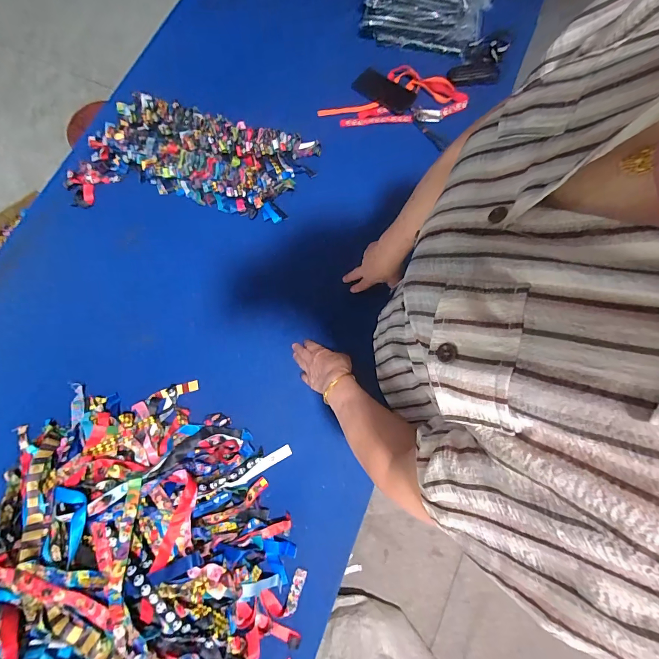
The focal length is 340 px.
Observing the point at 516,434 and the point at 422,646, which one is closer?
the point at 516,434

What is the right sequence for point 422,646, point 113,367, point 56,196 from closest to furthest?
point 113,367
point 56,196
point 422,646

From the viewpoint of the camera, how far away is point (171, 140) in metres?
0.860

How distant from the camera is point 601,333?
163 mm

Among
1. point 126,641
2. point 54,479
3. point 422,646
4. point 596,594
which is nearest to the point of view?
point 596,594

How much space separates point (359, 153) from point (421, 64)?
37.9 centimetres

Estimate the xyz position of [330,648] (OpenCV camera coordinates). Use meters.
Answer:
(0.002, 0.998, 1.096)

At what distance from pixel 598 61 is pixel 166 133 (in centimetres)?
93.2

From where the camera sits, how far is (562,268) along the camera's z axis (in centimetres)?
18.0

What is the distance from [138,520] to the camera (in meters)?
0.589

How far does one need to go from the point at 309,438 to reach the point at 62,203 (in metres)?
0.843

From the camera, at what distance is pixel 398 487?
0.366m

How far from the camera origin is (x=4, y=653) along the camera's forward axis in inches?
20.24

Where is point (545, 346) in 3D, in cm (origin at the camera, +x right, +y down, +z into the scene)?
(11.5, 0.9, 18.4)

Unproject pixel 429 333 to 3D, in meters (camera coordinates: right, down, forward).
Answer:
(0.073, 0.003, 0.251)

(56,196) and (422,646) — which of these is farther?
(422,646)

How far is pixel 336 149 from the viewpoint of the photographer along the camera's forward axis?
34.85 inches

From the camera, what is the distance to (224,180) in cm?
82.9

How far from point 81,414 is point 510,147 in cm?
83.3

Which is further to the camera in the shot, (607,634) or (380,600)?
(380,600)

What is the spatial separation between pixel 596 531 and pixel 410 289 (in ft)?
0.567

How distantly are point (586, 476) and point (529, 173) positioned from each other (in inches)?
7.06

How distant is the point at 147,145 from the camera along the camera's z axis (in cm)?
85.6
